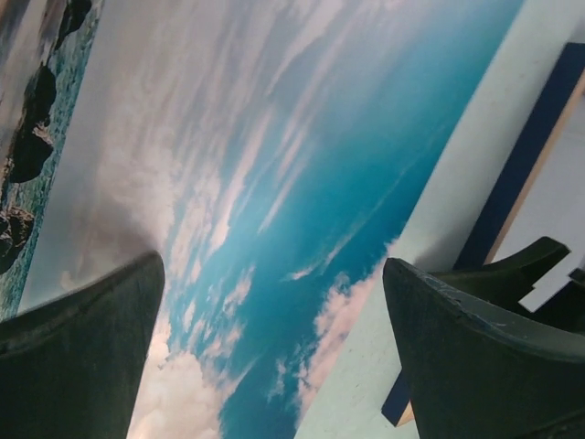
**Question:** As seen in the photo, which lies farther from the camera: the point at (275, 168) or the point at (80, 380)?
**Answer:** The point at (275, 168)

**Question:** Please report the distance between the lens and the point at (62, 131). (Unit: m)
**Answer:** 0.112m

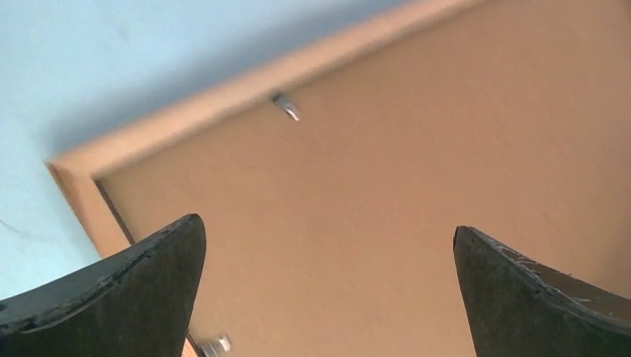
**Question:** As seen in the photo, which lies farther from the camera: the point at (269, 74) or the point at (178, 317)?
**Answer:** The point at (269, 74)

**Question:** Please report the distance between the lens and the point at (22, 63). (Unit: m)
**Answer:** 0.223m

